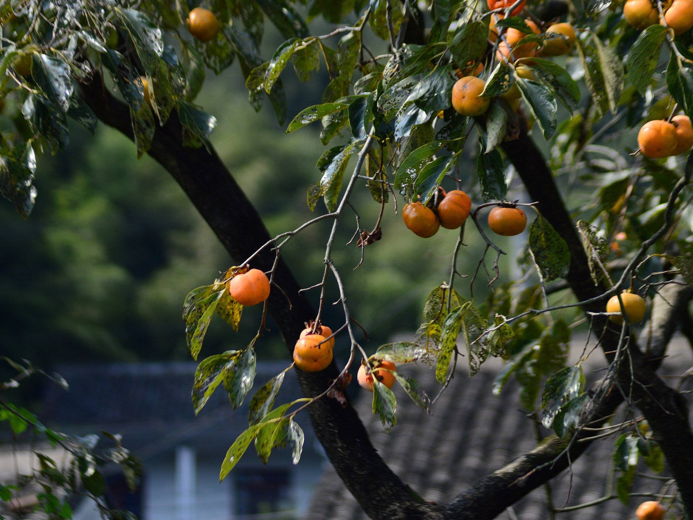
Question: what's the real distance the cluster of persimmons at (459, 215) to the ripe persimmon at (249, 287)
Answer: 27.9 centimetres

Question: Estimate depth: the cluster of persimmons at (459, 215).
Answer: 132.8 centimetres

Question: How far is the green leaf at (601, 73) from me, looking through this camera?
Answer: 150.9 centimetres

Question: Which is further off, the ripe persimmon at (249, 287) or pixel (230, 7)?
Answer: pixel (230, 7)

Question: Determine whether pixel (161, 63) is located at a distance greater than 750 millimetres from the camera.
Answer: yes

